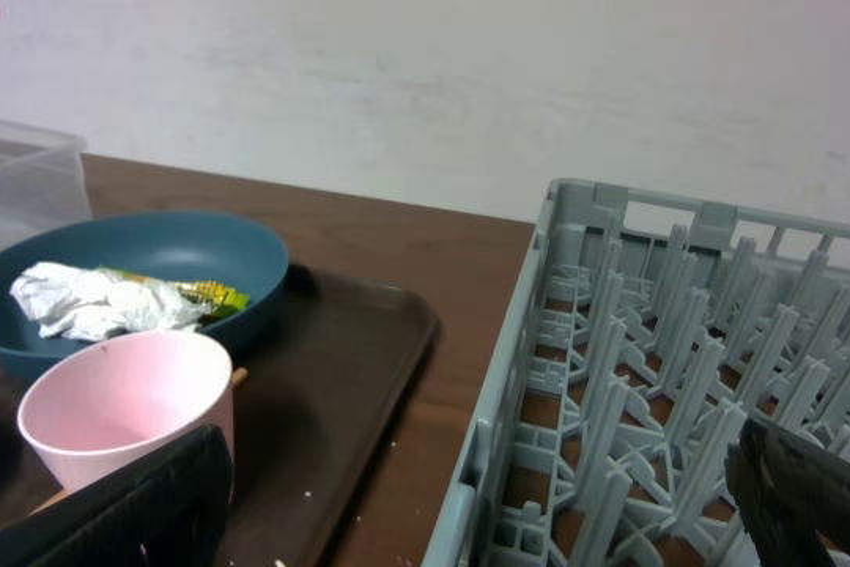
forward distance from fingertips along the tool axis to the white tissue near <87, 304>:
23.4 cm
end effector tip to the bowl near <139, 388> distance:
22.0 cm
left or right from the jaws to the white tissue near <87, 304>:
left
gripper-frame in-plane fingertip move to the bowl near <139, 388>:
16.2 cm to the left, then 7.7 cm down
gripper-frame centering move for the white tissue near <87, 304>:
26.5 cm to the left, then 8.7 cm down
